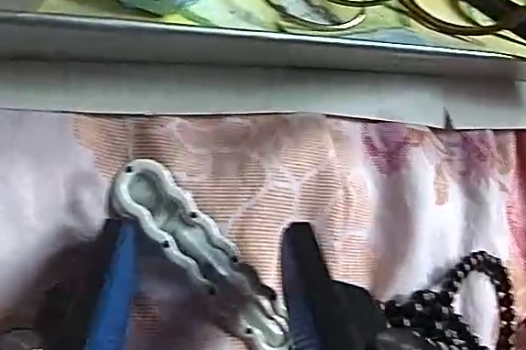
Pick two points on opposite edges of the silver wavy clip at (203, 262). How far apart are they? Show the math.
True size ≈ 1.3 cm
Endpoints: (187, 279), (228, 238)
Size in the image = √((228 − 187)² + (279 − 238)²) = 58 px
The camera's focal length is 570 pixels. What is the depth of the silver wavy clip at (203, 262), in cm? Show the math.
Distance = focal length × true size / size in the image = 570 × 1.3 / 58 = 12.8 cm
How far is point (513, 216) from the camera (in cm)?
21.3
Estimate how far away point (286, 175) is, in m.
0.143
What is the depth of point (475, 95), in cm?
21.5
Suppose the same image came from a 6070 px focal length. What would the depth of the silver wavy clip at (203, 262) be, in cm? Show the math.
Distance = focal length × true size / size in the image = 6070 × 1.3 / 58 = 136.1 cm
